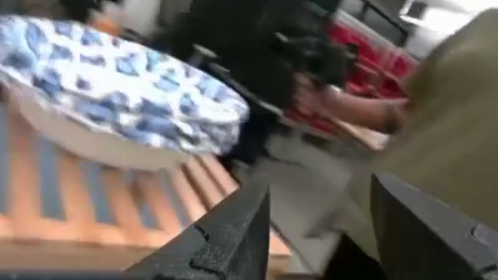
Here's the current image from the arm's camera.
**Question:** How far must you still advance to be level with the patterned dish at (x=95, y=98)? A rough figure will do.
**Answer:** approx. 119 millimeters

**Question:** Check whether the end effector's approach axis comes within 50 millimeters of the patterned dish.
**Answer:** no

